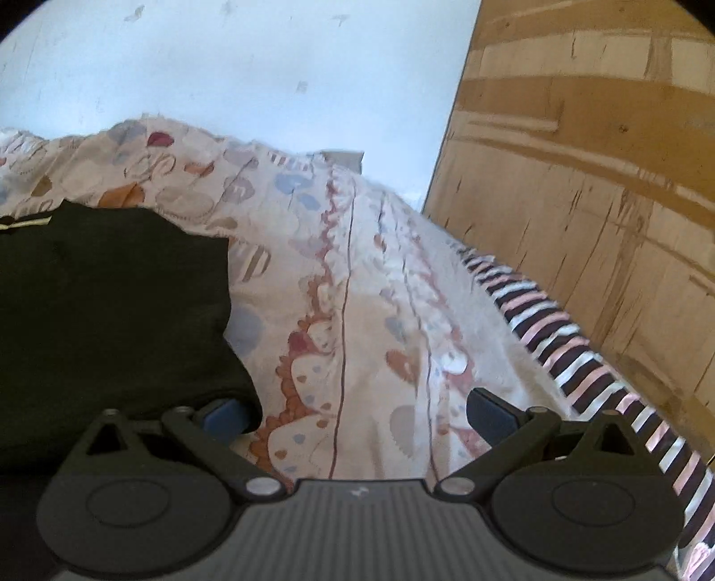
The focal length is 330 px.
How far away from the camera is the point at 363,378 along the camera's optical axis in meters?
0.182

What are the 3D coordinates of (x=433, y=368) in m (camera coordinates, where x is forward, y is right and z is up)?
(0.201, 0.044, -0.036)

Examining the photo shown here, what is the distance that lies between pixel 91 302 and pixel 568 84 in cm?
104.6

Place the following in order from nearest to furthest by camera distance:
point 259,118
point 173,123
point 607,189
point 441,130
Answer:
1. point 173,123
2. point 607,189
3. point 259,118
4. point 441,130

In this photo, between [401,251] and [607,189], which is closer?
[401,251]

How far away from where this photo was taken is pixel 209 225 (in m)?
0.310

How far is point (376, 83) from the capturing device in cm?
110.9

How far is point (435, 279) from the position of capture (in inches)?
13.85

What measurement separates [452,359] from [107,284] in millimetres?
247

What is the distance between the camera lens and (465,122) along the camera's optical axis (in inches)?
41.74

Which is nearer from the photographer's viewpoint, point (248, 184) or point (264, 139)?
point (248, 184)

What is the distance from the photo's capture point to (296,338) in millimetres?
213

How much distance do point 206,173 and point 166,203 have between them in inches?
4.06

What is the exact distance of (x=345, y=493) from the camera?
5.4cm

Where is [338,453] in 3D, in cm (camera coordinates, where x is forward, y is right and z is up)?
(13.6, -1.0, -6.3)

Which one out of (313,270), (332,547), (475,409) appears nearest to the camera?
(332,547)

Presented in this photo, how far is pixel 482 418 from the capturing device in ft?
0.371

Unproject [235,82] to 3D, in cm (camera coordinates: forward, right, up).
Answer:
(97.0, -47.9, 86.9)

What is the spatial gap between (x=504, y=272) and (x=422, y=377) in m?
0.420

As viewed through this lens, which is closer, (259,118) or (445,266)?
(445,266)

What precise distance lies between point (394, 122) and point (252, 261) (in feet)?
3.977

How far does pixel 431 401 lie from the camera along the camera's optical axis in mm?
173

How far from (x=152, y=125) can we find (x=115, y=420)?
1.763 feet
